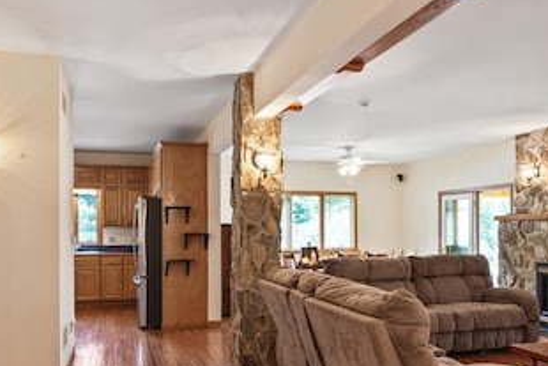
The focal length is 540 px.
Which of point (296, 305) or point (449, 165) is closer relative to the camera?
point (296, 305)

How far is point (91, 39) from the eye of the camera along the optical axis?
4096 mm

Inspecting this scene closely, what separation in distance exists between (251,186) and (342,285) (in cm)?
204

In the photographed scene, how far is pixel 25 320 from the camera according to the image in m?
4.30

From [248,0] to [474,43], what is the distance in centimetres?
185

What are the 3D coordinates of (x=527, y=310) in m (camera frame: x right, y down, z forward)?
(2.80, 1.42, 5.90)

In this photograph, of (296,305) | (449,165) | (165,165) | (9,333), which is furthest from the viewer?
(449,165)

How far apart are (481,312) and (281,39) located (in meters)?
3.60

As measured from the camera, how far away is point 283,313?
3.78m

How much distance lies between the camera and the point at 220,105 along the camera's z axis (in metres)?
6.30

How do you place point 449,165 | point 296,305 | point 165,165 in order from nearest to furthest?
point 296,305, point 165,165, point 449,165

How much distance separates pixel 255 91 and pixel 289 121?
203 cm

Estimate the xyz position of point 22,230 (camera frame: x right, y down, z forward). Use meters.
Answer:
(-2.07, 0.40, 4.32)

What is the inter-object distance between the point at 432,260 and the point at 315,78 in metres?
3.45

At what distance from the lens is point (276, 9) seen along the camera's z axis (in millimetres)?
3615

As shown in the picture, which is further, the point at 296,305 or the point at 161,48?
the point at 161,48

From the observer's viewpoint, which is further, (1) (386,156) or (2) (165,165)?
(1) (386,156)

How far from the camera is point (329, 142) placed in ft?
28.5

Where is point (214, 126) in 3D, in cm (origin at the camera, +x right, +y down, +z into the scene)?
(-79, -73, 709)

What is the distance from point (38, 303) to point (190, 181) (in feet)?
10.8

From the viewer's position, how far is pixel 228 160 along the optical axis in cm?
912

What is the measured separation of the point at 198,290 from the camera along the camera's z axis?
7.24m

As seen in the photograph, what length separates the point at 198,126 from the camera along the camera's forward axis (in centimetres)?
758
